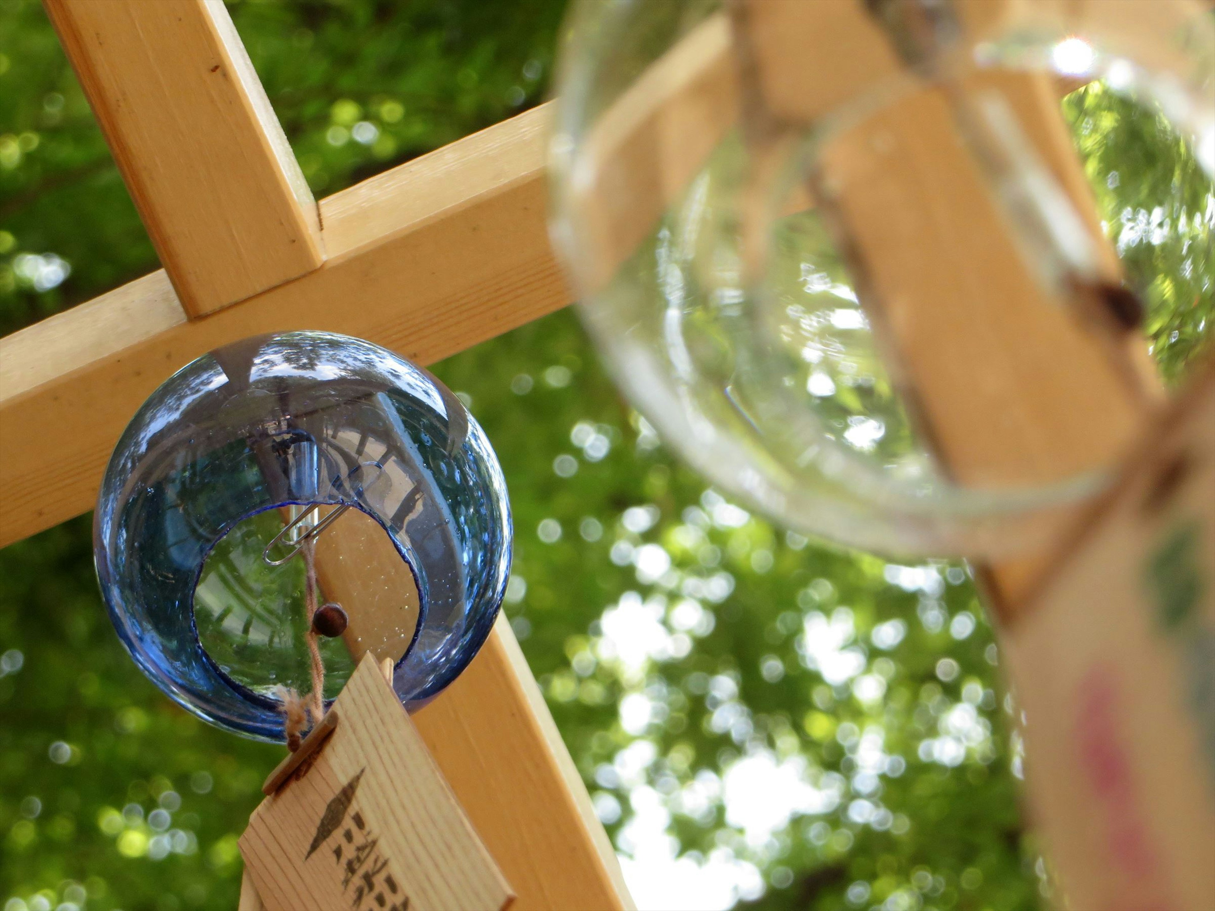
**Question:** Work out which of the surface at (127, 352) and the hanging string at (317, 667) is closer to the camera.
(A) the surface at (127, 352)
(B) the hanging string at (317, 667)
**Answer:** (B)

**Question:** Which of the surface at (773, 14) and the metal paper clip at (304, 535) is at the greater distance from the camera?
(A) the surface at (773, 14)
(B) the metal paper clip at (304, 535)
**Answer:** (B)

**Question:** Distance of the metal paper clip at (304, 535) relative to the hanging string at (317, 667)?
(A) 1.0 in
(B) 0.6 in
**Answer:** (A)

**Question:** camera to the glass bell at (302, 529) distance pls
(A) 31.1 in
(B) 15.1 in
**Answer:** (B)

